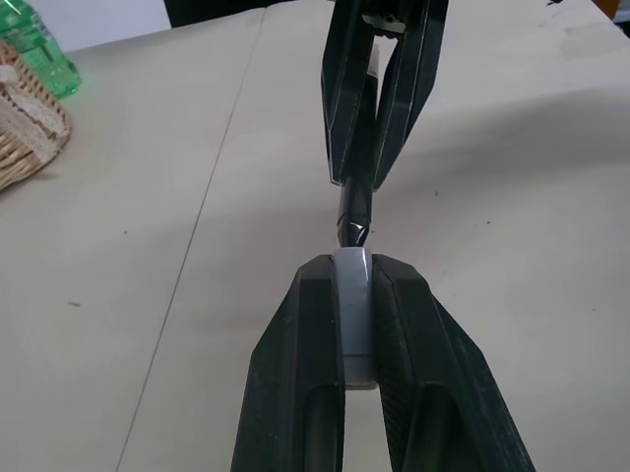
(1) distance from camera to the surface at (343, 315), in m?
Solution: 0.084m
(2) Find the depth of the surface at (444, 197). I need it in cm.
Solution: 27.1cm
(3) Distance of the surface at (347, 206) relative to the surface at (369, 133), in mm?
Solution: 29mm
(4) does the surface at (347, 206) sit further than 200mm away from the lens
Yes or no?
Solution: no
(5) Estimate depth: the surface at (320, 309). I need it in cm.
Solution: 7.1cm
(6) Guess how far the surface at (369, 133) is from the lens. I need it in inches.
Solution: 5.0in
